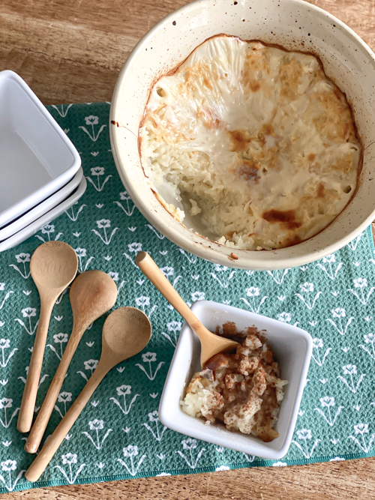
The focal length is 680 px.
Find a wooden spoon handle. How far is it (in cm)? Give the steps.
Pixel: (35, 369)
Endpoints: (22, 432), (50, 300)
Size in the image = sqrt((50 - 22)^2 + (432 - 300)^2) = 135 px
Real size ≈ 10.1 cm
Distance from the camera = focal length * real size / size in the image = 680 * 10.1 / 135 = 50.9 cm
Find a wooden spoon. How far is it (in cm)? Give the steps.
Pixel: (49, 288)
Endpoints: (22, 432), (58, 241)
Size in the image = sqrt((58 - 22)^2 + (432 - 241)^2) = 194 px
Real size ≈ 14.9 cm
Distance from the camera = focal length * real size / size in the image = 680 * 14.9 / 194 = 52.2 cm
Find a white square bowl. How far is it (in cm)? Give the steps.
Pixel: (189, 363)
Endpoints: (159, 413), (312, 347)
Size in the image = sqrt((312 - 159)^2 + (413 - 347)^2) = 167 px
Real size ≈ 11.9 cm
Distance from the camera = focal length * real size / size in the image = 680 * 11.9 / 167 = 48.5 cm
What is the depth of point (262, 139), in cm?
52.2
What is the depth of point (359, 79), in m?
0.49
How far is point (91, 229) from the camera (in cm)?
53.6
